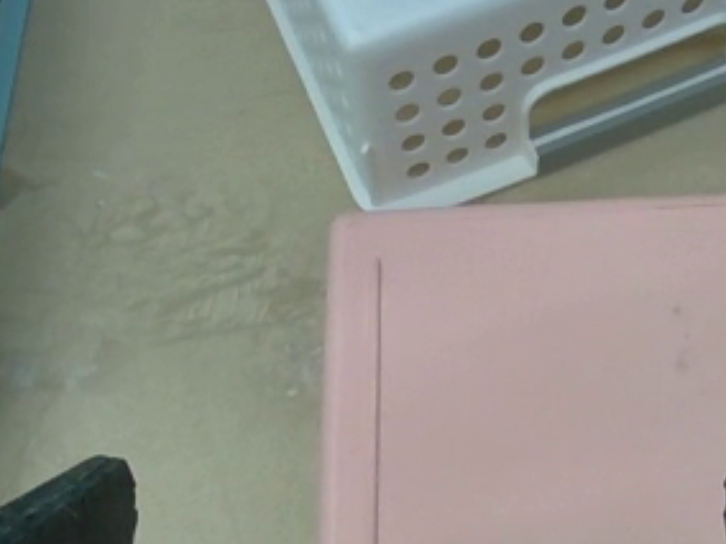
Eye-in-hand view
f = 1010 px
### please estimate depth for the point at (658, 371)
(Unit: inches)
9.6

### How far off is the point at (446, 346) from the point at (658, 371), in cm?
5.3

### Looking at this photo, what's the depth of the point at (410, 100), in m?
0.326

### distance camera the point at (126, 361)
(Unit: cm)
36.0

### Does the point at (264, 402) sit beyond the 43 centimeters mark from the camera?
nope

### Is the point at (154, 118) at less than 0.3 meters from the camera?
nope

